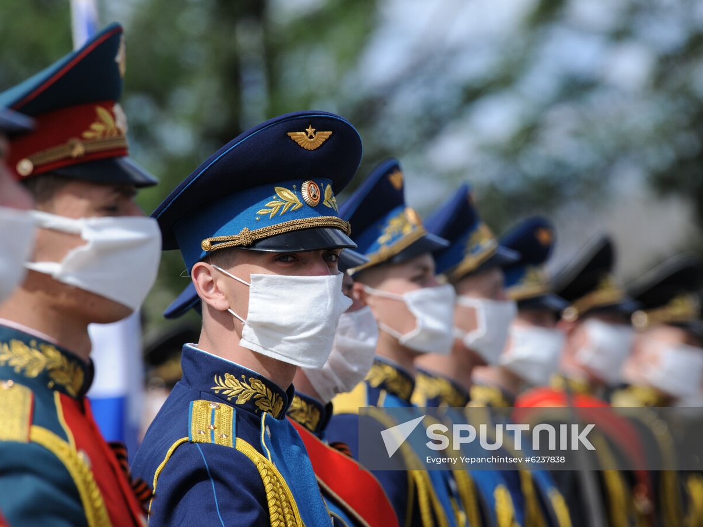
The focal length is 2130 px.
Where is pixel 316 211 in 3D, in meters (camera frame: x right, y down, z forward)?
(-0.11, -0.16, 6.57)

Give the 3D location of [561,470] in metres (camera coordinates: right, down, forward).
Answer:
(1.35, 1.33, 13.69)

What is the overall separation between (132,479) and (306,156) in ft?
5.13

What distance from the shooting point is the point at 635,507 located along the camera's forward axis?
15.6m

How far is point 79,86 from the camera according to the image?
5555mm

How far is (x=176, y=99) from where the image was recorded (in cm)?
2453

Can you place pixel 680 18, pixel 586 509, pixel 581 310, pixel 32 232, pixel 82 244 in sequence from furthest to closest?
pixel 680 18, pixel 581 310, pixel 586 509, pixel 82 244, pixel 32 232

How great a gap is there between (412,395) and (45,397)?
187 inches

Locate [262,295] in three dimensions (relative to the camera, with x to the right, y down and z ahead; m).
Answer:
(-0.27, 0.10, 6.36)

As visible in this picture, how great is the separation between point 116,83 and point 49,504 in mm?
1569

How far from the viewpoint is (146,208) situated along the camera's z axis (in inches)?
867

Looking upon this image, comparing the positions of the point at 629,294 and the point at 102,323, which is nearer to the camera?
the point at 102,323

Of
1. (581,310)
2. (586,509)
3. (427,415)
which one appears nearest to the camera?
(427,415)

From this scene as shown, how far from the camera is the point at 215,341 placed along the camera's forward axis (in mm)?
6523

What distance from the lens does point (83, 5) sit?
505 inches

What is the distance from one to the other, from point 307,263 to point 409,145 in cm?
1877

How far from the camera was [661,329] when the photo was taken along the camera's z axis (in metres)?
18.9

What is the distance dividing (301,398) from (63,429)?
2.57 m

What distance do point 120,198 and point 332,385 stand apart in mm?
2391

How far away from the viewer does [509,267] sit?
14.6m

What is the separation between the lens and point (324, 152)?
265 inches

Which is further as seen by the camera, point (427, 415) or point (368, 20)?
point (368, 20)

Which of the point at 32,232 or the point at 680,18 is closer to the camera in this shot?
the point at 32,232
